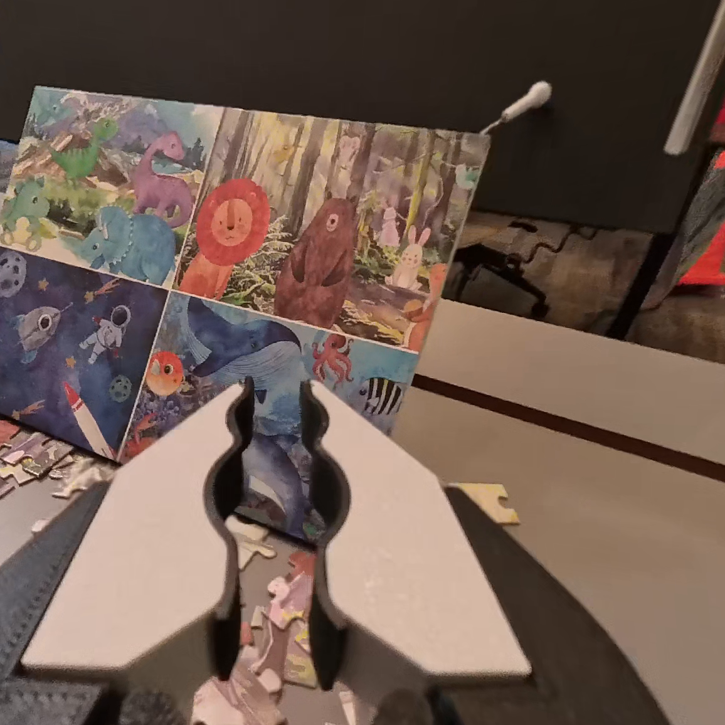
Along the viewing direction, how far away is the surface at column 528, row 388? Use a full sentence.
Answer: From the lens, the surface at column 528, row 388 is about 17.0 in away.
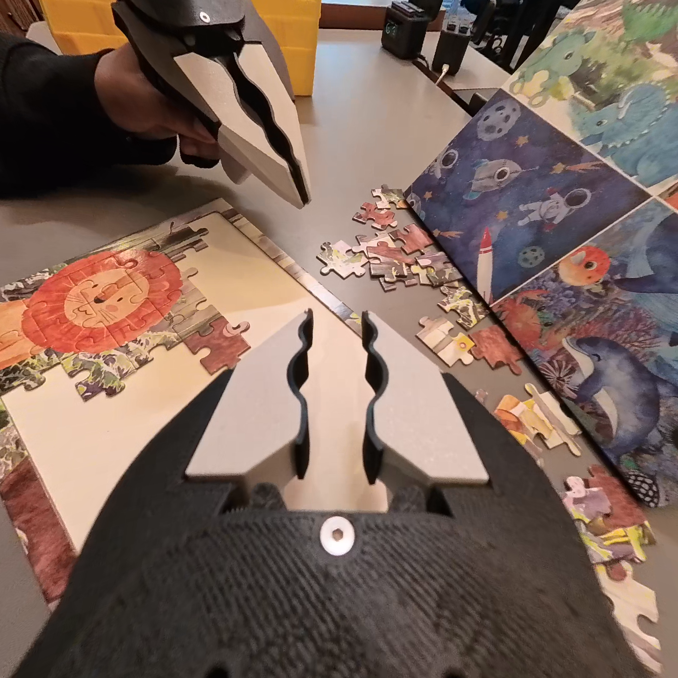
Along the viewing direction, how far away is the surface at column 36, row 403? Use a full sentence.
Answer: From the lens, the surface at column 36, row 403 is about 6.6 in away.
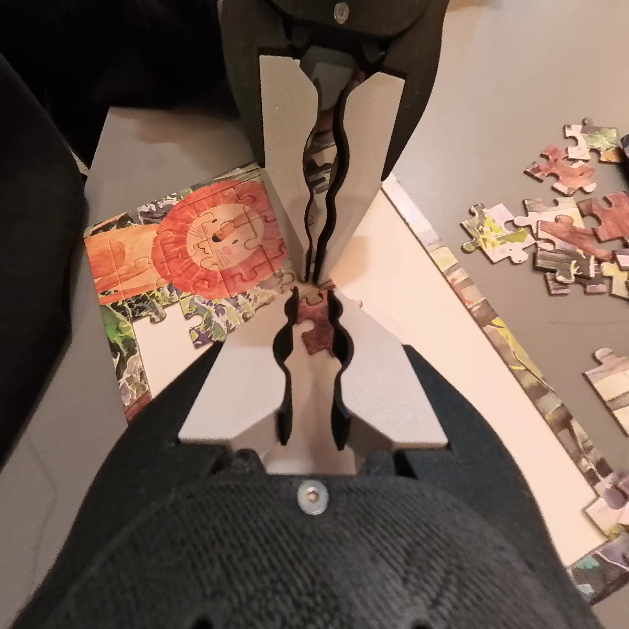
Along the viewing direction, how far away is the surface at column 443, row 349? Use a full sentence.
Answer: From the lens, the surface at column 443, row 349 is about 6.0 in away.
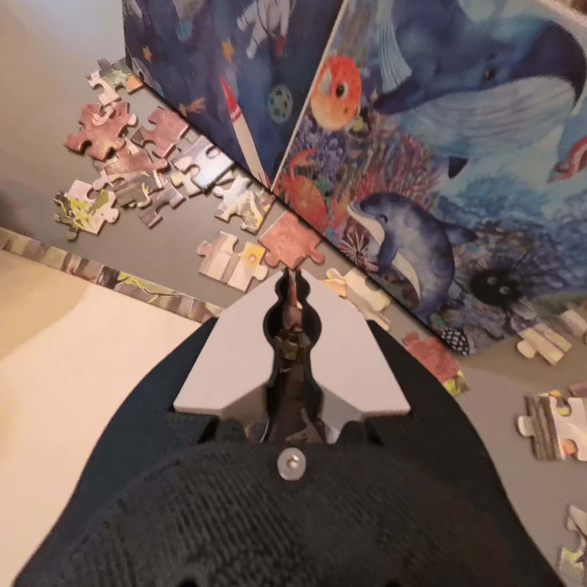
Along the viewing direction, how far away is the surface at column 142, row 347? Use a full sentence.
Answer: From the lens, the surface at column 142, row 347 is about 6.0 in away.
